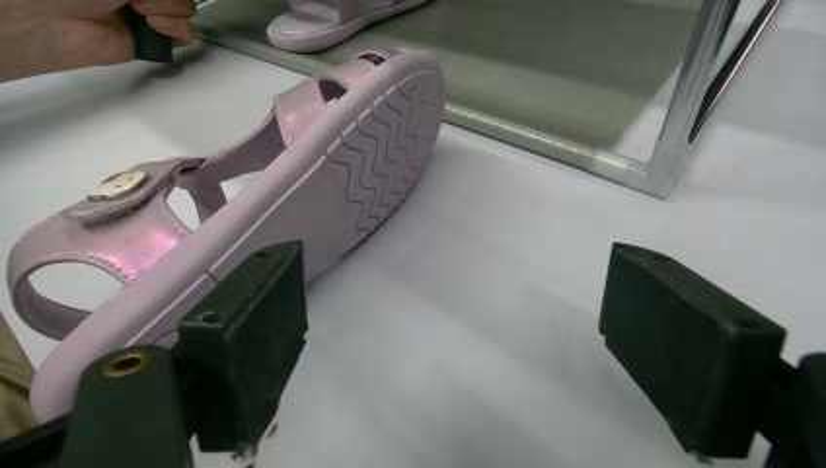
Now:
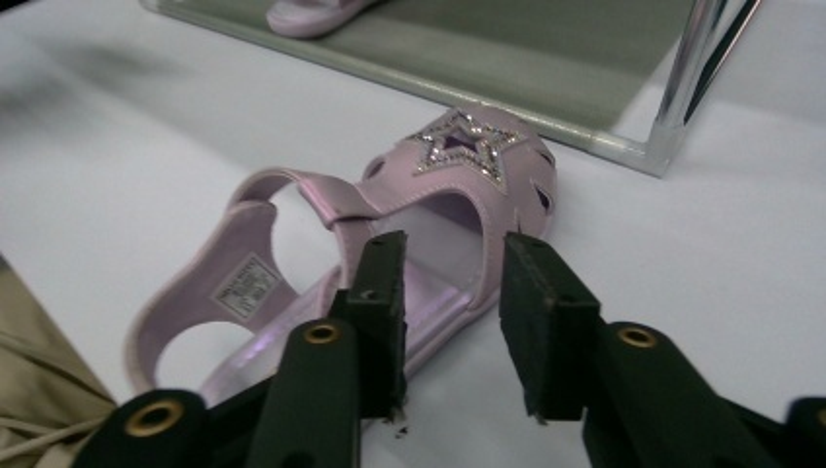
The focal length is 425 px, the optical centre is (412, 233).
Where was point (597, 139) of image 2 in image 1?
[597, 158]
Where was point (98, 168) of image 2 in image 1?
[82, 174]
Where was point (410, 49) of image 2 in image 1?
hidden
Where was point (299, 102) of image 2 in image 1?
hidden
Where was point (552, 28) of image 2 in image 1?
[552, 49]
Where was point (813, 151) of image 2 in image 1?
[823, 176]
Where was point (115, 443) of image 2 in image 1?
on the gripper
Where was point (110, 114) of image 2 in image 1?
[100, 120]
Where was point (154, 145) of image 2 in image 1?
[142, 152]
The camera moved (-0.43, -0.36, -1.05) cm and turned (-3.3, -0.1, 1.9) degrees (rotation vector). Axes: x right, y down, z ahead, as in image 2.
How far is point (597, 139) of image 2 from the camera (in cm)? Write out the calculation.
Same point in image 1: (597, 158)
Lens distortion: small
Corrected for the turn = (597, 158) rotated by (3.3, 0.1, -1.9) degrees = (597, 126)
Shift in y = 126 − 139 = -13 px
Pixels from centre = 126 − 233 = -107 px
Depth = (focal length × move down − pixels from centre × move ahead) / shift = (425 × (-0.36) − (-107) × (-1.05)) / (-13) = (-153 − 112.35) / (-13) = -265.35 / (-13) = 20.4 cm
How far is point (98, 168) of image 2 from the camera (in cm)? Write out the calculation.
Same point in image 1: (82, 174)
Lens distortion: small
Corrected for the turn = (82, 174) rotated by (3.3, 0.1, -1.9) degrees = (78, 160)
Shift in x = 78 − 98 = -20 px
Pixels from centre = 78 − 412 = -334 px
Depth = (focal length × move right − pixels from centre × move ahead) / shift = (425 × (-0.43) − (-334) × (-1.05)) / (-20) = (-182.75 − 350.7) / (-20) = -533.45 / (-20) = 26.7 cm
